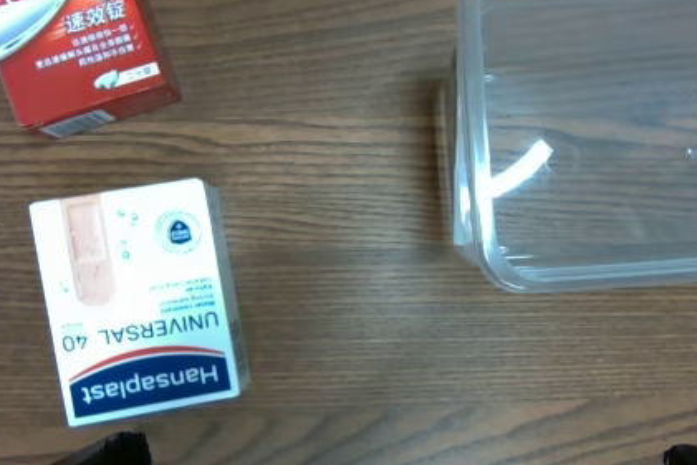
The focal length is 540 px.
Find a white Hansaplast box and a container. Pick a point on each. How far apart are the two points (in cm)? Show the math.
White Hansaplast box: pixel (129, 242), depth ≈ 25.3 cm
Container: pixel (682, 149), depth ≈ 31.7 cm
Gap in the image plane ≈ 30.1 cm
Depth gap = 31.7 - 25.3 = 6.4 cm
Straight-line distance = √(gap in the image plane² + depth gap²) = √(30.1² + 6.4²) = 30.8 cm
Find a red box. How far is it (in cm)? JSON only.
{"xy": [67, 23], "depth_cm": 25.3}
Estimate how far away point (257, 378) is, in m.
0.294
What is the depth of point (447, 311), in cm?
30.4
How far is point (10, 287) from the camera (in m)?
0.278
